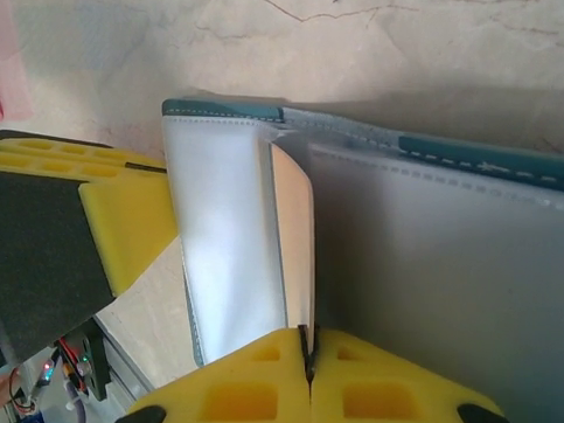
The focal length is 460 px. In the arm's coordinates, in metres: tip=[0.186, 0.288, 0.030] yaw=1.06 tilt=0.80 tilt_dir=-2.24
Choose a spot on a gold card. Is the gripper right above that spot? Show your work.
Gold card: at (294, 240)
Going straight down, the gripper lands at: (368, 316)
Offset right in the picture: about -0.019 m
Offset up in the picture: about 0.014 m
Picture right, in the arm's axes = (cos(yaw), sin(yaw)) = (cos(1.06), sin(1.06)) = (0.489, 0.872)
Picture up, in the arm's axes = (-sin(yaw), cos(yaw)) = (-0.872, 0.489)
Move = offset right * picture right + offset up * picture up = -0.019 * (0.489, 0.872) + 0.014 * (-0.872, 0.489) = (-0.021, -0.010) m
Target = tip + move = (0.186, 0.288) + (-0.021, -0.010) = (0.165, 0.278) m
Distance to move = sqrt((-0.021)^2 + (-0.010)^2) = 0.023 m
Lined up (within 0.02 m)? 0.023 >= 0.02, so no
